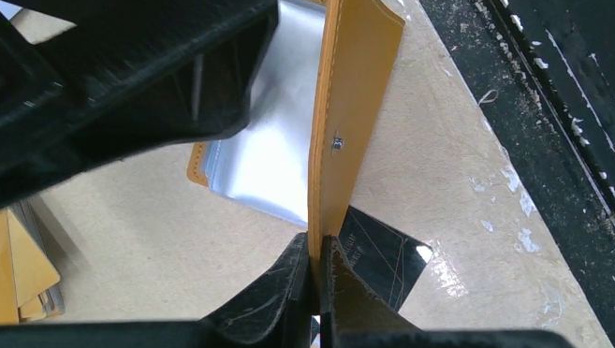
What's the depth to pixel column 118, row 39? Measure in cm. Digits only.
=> 9.2
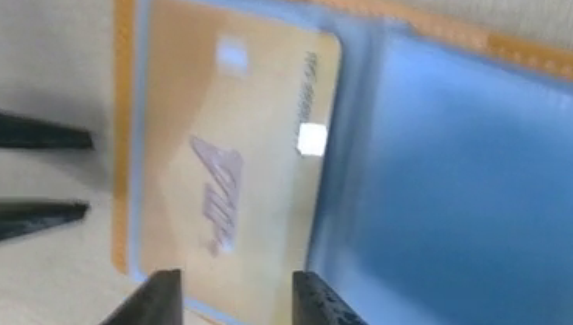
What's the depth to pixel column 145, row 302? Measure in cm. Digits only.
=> 11.5
